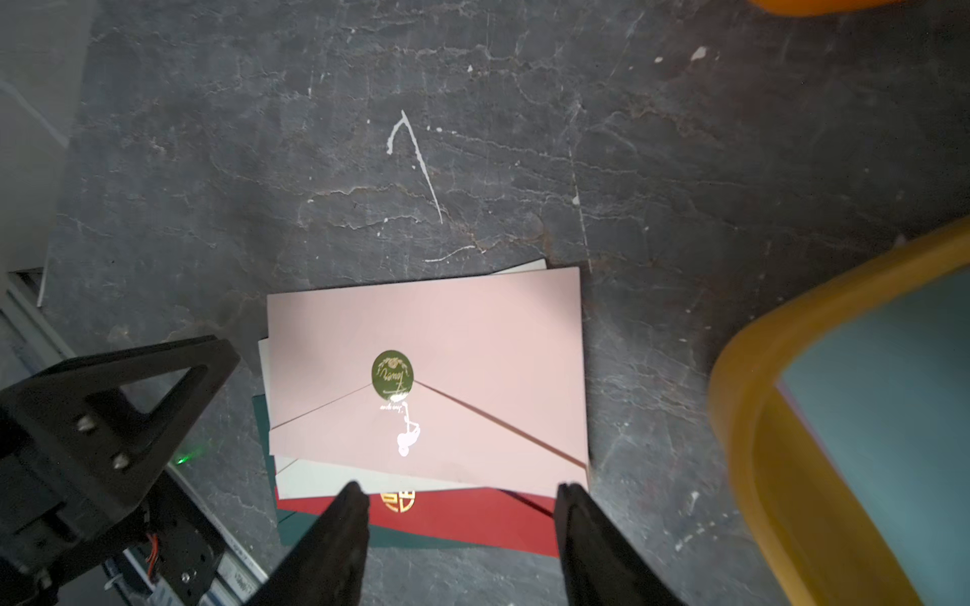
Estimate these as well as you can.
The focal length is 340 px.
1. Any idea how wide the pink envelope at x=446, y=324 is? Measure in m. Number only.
0.113
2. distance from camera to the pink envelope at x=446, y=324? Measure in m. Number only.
0.200
